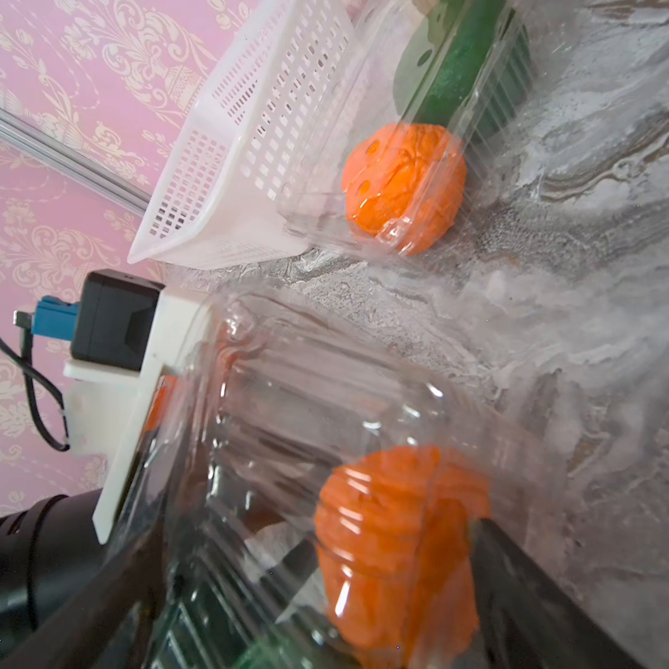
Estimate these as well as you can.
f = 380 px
How far away from the viewer does the bright orange located at (x=408, y=154) sit? Reply in plain English.
That's 0.189 m.
How far away from the viewer does the green fruit located at (x=434, y=105) sit? Reply in plain English.
That's 0.196 m.
Report the horizontal and vertical correction that brings the gripper in line with the bright orange located at (x=408, y=154). Reply in plain English.
About 0.046 m to the right and 0.076 m up.
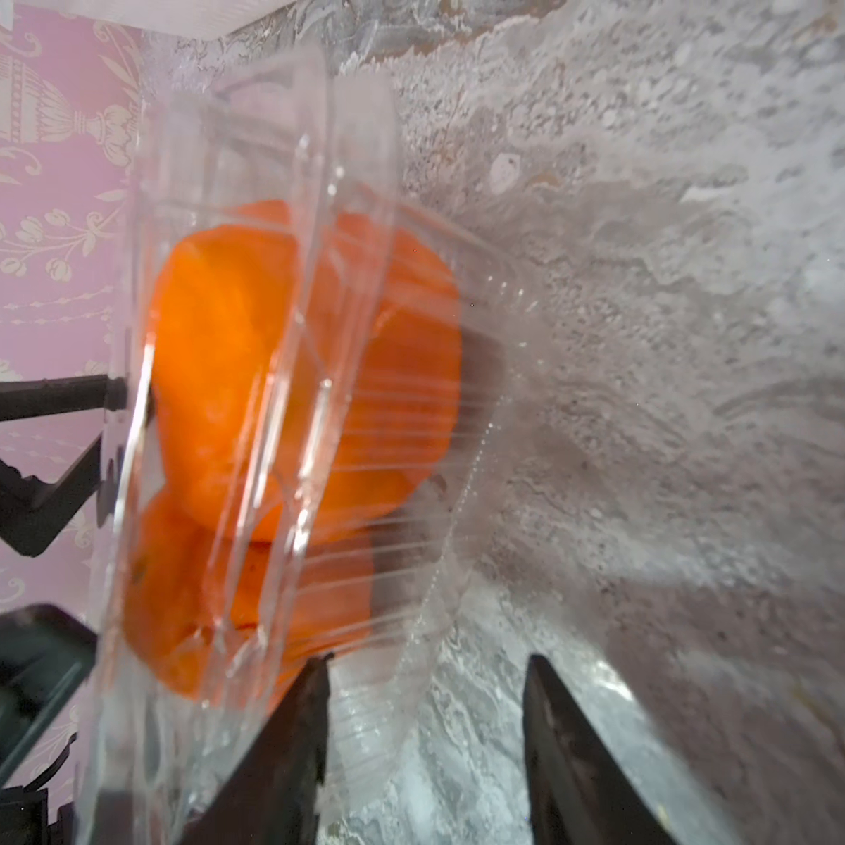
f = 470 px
How far away from the viewer does the bright orange located at (x=223, y=289) sit? Reply in plain English.
That's 0.086 m.
Report the horizontal and vertical correction that brings the gripper in line with the bright orange located at (x=223, y=289). Reply in plain English.
About 0.036 m to the left and 0.068 m up.
